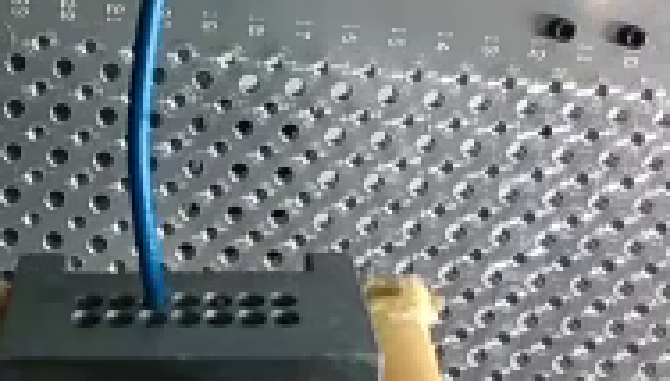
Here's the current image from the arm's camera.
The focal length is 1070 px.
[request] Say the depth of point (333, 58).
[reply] approximately 45.9 cm
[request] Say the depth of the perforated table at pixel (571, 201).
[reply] approximately 49.8 cm
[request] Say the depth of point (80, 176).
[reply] approximately 46.2 cm
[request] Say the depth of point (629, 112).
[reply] approximately 48.7 cm
